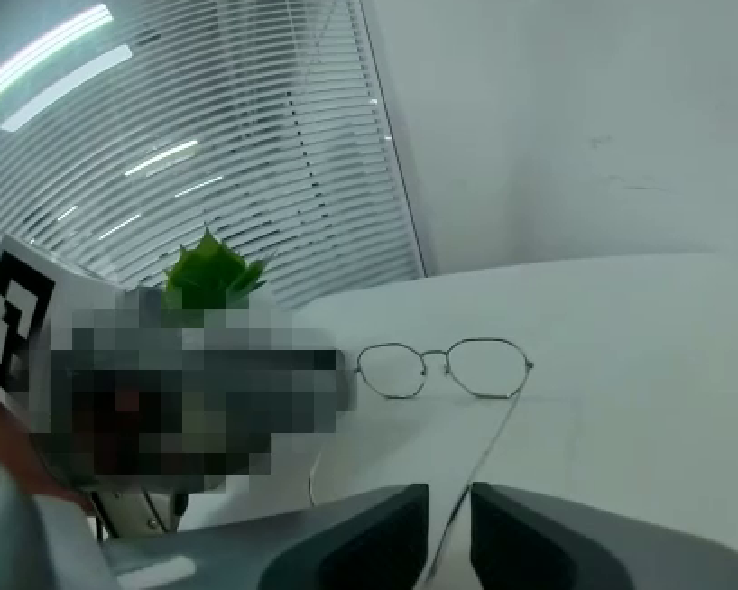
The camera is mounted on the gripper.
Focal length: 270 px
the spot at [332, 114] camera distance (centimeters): 60.4
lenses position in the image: [444, 365]
